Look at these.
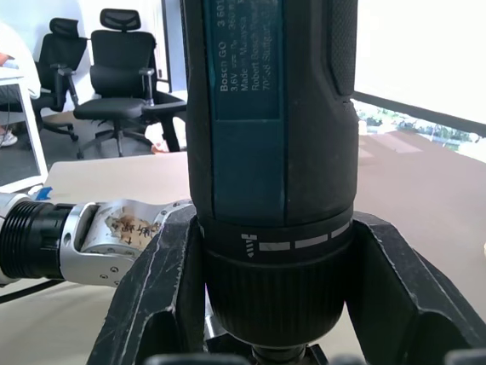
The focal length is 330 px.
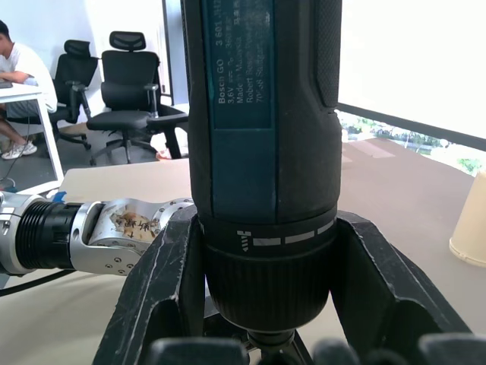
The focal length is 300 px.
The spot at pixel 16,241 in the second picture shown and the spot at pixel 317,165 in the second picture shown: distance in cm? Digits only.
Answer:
27.1
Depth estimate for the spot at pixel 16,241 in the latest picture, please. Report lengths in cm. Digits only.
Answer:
23.9
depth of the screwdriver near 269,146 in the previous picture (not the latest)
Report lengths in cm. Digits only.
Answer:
6.5
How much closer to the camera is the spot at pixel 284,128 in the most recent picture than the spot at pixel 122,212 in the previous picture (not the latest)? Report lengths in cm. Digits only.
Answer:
18.0
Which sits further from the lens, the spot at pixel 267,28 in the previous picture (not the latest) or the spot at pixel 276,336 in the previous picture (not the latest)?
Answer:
spot at pixel 276,336 in the previous picture (not the latest)
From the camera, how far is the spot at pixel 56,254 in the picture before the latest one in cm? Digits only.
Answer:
24.0
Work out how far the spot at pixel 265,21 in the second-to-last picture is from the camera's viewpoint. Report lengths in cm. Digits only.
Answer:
6.0
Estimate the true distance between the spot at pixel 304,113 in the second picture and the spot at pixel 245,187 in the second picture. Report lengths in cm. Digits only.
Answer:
2.1
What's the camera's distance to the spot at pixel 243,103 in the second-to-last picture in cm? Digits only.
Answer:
6.4
